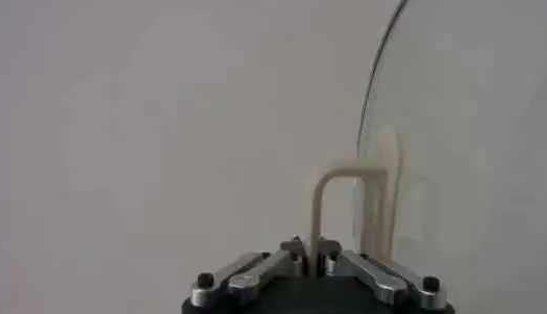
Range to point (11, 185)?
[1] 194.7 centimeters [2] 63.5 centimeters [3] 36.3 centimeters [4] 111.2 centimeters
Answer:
[2]
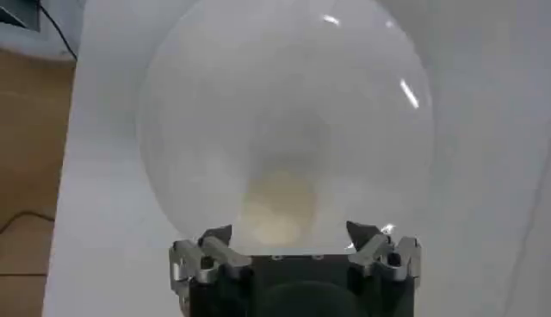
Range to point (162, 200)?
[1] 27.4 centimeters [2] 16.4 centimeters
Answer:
[1]
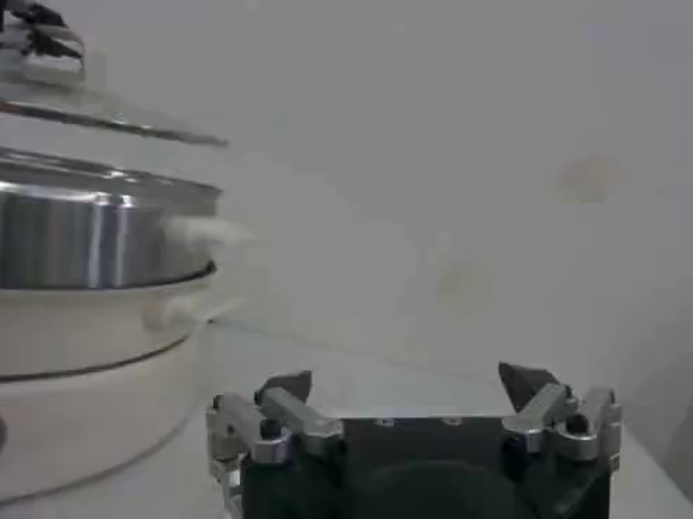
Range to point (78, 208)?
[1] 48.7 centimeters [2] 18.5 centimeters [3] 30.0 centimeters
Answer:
[3]
